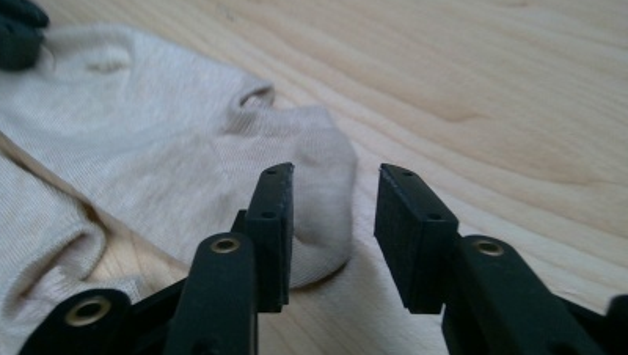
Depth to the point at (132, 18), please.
Roughly 0.184 metres.

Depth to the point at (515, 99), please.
Roughly 0.158 metres.

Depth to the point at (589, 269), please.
Roughly 0.118 metres.

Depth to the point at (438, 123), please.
Roughly 0.150 metres.

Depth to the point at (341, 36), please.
Roughly 0.179 metres.

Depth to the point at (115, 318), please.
Roughly 0.052 metres.

